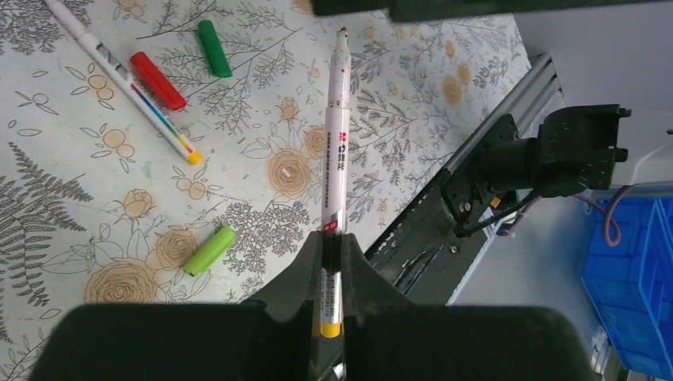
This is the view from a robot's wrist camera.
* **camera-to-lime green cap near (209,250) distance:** 24.2 cm
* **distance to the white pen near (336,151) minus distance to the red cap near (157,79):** -9.1 cm
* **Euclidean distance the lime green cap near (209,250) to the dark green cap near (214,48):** 14.9 cm
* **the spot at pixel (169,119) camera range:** 23.9 cm
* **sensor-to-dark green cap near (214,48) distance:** 25.2 cm
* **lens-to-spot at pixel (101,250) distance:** 21.3 cm
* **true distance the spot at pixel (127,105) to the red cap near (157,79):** 2.6 cm
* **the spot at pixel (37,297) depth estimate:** 19.4 cm
